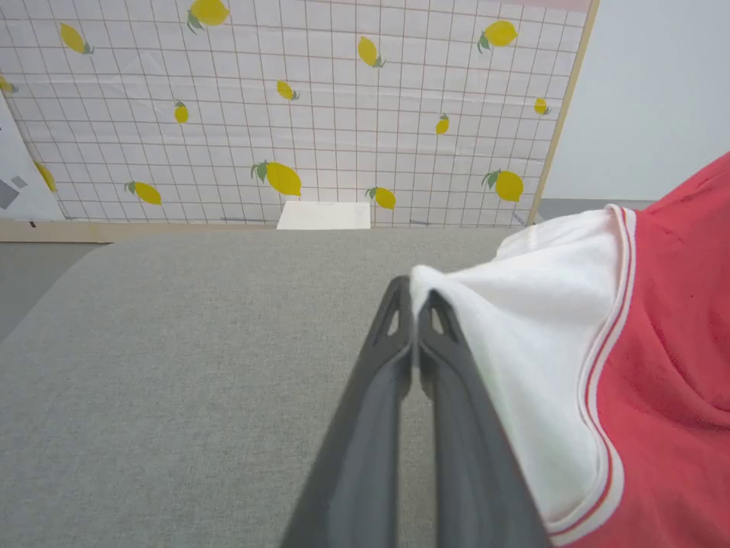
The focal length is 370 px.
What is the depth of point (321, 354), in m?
0.311
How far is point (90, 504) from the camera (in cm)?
21.8
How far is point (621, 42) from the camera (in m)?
0.981
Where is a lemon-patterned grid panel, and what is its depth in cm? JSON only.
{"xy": [296, 107], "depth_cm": 84.0}
